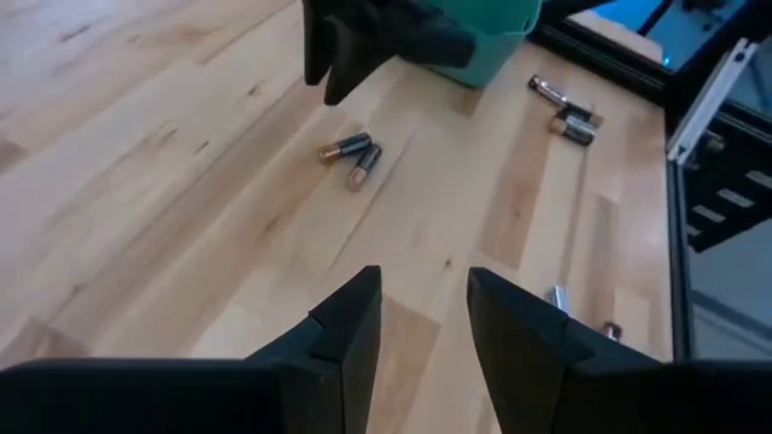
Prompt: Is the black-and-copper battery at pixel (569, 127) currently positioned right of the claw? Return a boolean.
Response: true

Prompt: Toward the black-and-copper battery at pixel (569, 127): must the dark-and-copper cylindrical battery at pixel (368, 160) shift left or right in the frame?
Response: right

